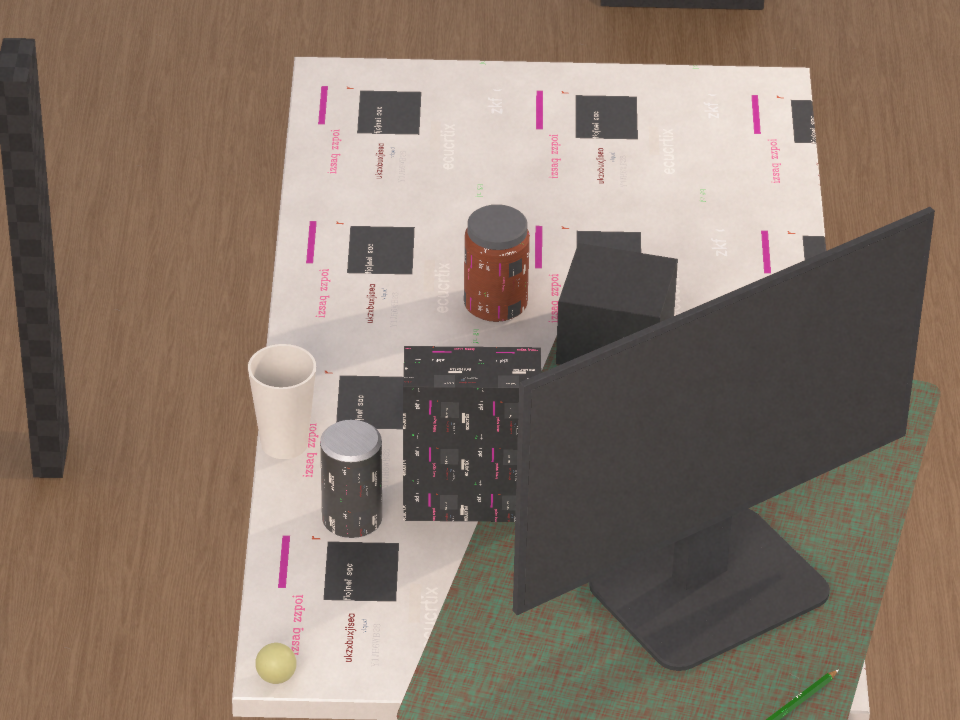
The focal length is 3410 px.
depth of the can at (351, 478)
Give it in metres. 3.65
How far is the ball at (275, 663) from me, looking through this camera? Give it in metres. 3.52
Tell me the distance from the viewpoint to point (322, 213). Give it in metres. 4.14
